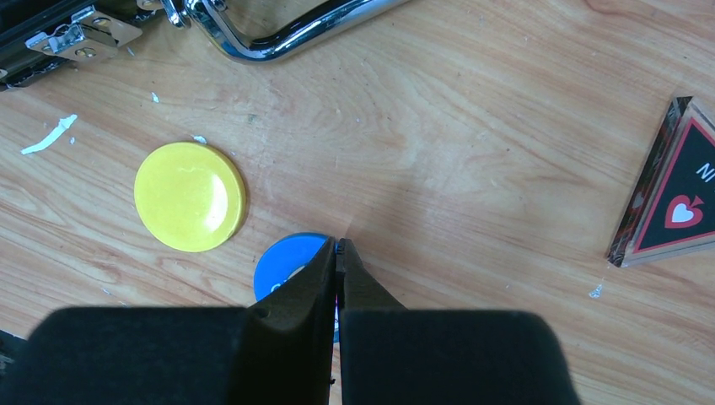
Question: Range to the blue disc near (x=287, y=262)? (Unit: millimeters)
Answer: roughly 163 mm

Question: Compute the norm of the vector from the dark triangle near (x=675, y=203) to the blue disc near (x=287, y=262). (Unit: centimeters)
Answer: roughly 16.1 cm

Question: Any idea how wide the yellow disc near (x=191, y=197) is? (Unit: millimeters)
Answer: roughly 51 mm

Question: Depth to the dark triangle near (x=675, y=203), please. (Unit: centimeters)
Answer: roughly 14.3 cm

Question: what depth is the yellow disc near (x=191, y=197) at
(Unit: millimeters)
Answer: roughly 160 mm

